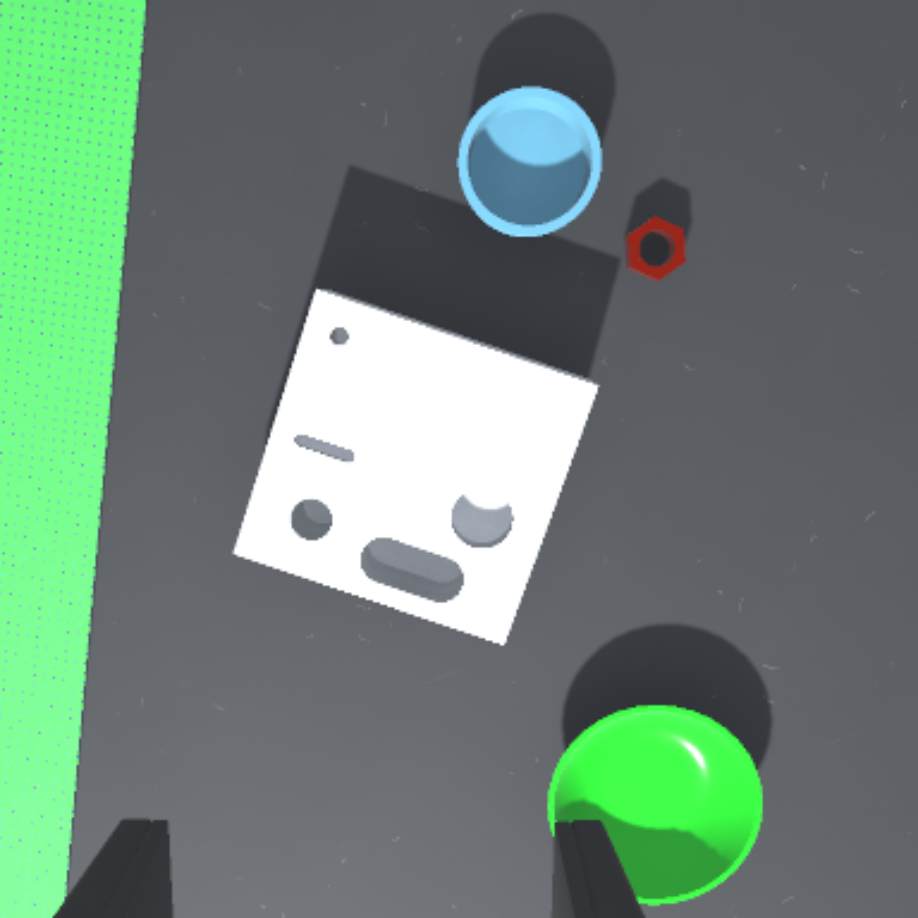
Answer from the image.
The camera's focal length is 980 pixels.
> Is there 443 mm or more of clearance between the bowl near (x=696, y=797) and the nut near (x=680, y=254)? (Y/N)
N
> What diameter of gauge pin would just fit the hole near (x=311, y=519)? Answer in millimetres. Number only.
20
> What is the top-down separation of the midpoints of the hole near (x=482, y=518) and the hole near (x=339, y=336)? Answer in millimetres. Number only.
105
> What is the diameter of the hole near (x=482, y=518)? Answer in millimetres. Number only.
29
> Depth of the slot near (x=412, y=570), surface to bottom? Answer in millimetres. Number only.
35
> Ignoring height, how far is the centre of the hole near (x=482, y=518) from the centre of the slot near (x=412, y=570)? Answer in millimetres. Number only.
41
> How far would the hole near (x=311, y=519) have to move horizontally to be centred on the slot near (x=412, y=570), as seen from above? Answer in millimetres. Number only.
52
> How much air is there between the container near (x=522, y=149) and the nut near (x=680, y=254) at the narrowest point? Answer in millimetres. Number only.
25
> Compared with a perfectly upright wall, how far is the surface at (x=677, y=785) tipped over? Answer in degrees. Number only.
90
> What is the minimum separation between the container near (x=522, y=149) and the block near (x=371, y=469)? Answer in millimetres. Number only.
52
